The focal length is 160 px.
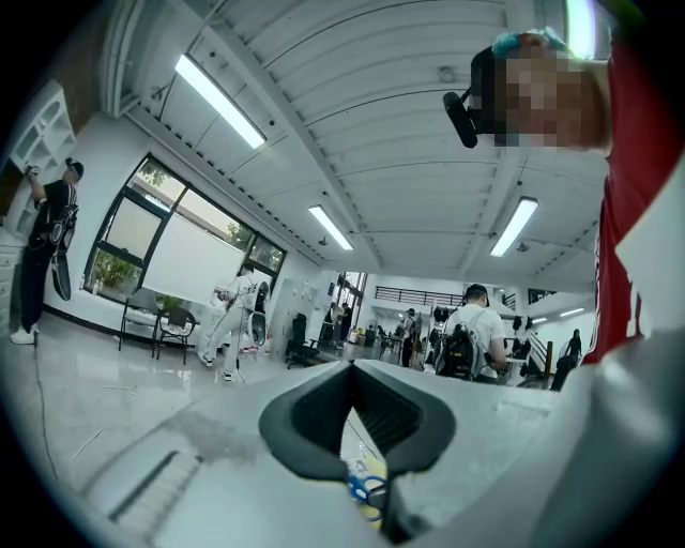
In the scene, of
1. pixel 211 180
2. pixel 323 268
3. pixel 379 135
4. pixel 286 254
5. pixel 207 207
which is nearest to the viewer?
pixel 379 135

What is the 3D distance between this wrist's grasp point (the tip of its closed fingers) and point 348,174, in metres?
2.109

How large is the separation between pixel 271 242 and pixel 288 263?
665 mm

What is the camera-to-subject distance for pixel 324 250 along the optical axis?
163.30 inches

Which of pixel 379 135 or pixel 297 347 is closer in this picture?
pixel 379 135

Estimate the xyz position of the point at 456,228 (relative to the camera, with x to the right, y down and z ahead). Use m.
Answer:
(1.696, -0.720, 2.130)

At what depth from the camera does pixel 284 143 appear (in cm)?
147.7

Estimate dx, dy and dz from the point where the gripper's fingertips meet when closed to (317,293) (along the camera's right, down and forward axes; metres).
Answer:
(-0.699, 0.399, 3.817)

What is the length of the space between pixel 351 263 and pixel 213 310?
10.198ft

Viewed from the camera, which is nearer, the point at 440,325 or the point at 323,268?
the point at 440,325

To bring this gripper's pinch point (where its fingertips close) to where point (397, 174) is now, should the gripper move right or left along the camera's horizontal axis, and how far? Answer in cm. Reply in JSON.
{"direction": "right", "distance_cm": 58.7}

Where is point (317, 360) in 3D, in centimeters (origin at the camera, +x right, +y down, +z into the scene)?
(-56.0, 169.7, 298.7)

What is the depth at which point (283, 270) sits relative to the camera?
3700 mm

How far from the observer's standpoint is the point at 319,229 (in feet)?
10.444

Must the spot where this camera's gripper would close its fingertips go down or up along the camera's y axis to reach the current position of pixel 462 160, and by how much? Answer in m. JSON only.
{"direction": "up", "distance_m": 1.193}

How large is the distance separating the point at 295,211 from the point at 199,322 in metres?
2.671

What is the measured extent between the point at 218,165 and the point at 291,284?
2579 millimetres

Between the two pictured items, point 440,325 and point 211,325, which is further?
point 440,325

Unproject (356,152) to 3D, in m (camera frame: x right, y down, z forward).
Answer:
(0.123, -1.308, 1.466)

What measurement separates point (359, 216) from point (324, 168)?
1036 millimetres

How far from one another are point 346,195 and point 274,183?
112.2 cm

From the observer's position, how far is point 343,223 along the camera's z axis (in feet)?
9.203

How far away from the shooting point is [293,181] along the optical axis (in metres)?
2.043

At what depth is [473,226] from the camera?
1.956 meters

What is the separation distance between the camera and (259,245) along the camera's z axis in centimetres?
322.3

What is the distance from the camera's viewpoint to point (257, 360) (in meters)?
2.535

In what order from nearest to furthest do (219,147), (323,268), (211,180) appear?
1. (219,147)
2. (211,180)
3. (323,268)
